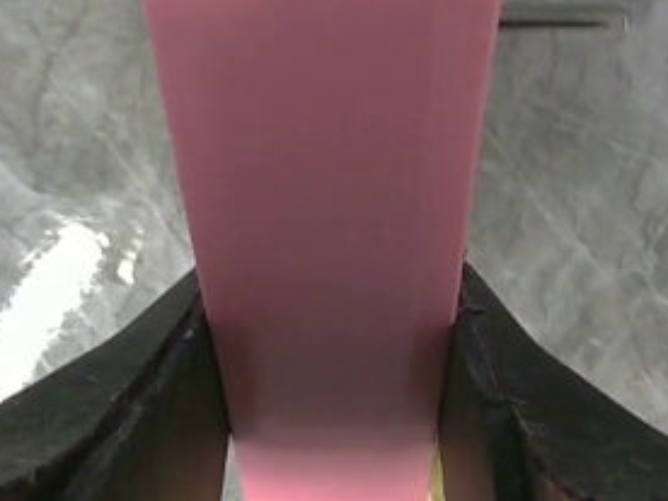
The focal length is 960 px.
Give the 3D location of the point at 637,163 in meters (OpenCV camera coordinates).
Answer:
(0.069, -0.020, 0.212)

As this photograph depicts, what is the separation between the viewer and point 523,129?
20.9 cm

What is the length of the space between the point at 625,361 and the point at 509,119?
0.064 metres

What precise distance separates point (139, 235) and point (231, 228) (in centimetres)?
11.1

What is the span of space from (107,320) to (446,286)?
0.400 ft

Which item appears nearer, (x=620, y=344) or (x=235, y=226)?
(x=235, y=226)

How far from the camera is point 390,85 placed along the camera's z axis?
8.9cm

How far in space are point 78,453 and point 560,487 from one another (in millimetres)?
40

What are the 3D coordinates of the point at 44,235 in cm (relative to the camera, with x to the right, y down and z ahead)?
(-6.3, -0.3, 21.1)

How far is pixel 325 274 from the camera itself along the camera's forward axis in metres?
0.110

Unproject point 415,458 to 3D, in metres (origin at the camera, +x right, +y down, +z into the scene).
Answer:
(0.012, 0.030, 0.140)

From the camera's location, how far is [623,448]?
7.9 cm

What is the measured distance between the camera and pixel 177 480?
108 millimetres

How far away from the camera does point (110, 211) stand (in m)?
0.210

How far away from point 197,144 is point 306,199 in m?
0.013

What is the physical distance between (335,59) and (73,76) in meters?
0.130

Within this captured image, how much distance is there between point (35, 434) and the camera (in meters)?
0.085

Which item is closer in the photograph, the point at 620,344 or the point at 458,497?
the point at 458,497

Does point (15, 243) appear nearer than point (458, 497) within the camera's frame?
No

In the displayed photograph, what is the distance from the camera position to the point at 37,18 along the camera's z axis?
199 mm

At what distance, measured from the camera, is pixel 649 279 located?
21.9 cm
